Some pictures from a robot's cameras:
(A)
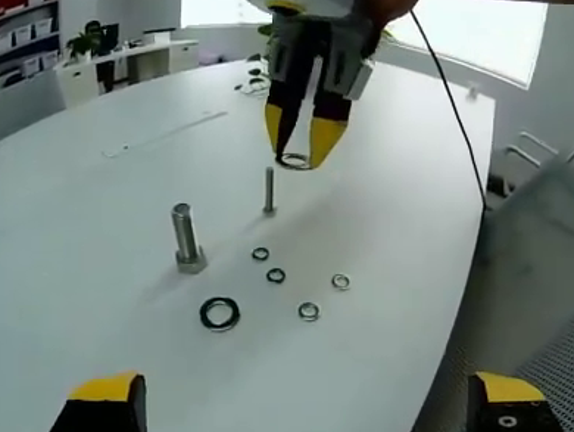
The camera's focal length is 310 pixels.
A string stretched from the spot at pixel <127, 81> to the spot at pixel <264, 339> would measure 3506 mm.
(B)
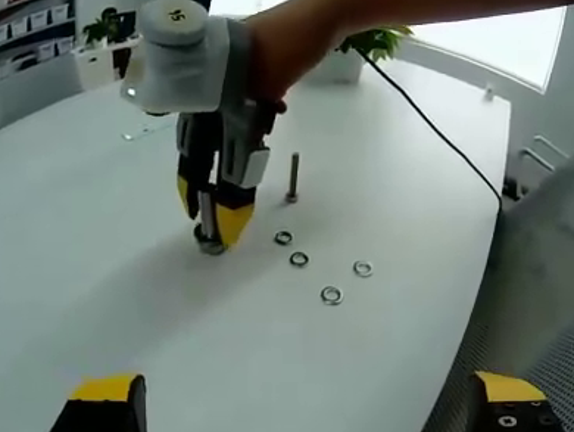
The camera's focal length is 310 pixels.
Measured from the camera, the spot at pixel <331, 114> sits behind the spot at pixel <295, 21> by 481 mm.
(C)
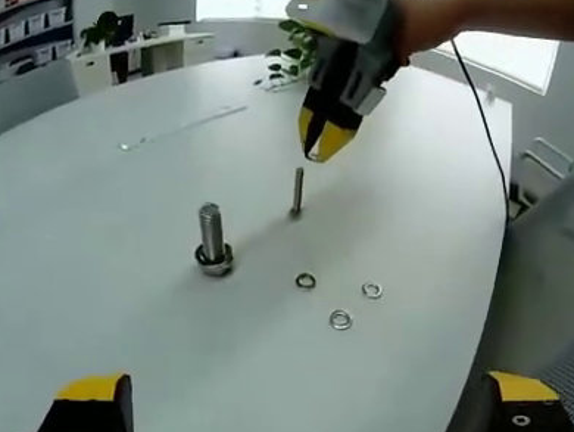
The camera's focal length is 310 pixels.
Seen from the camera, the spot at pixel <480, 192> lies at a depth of 467 mm.
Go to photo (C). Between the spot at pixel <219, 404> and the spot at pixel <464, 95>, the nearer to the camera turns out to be the spot at pixel <219, 404>.
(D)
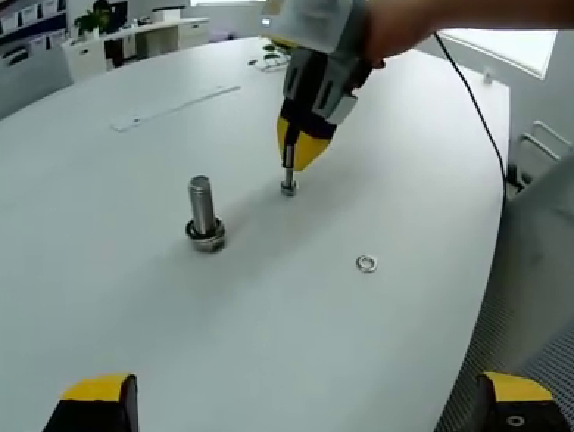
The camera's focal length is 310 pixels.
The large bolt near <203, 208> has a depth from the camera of 254 mm.
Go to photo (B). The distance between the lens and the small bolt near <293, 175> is 355 mm.
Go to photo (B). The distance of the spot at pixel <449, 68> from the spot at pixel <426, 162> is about 2156 mm.
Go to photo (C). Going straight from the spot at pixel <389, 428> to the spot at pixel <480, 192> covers 441 mm.
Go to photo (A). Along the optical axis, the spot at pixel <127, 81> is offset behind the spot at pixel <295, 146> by 2305 mm.
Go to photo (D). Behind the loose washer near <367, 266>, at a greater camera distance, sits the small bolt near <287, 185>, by 73 mm.
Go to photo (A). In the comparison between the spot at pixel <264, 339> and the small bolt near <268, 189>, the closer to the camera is the spot at pixel <264, 339>.
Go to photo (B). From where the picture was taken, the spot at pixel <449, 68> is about 2052 mm away.
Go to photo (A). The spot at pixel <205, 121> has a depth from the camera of 647 mm.
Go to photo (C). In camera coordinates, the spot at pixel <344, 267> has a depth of 299 mm.
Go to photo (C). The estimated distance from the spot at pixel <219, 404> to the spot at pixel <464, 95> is 1655 mm.
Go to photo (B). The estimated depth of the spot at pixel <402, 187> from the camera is 426 mm.
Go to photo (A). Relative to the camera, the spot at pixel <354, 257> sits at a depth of 321 mm.
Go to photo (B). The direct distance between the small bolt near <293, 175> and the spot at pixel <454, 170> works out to 334 mm.
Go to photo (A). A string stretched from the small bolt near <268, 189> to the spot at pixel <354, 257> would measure 121 mm.
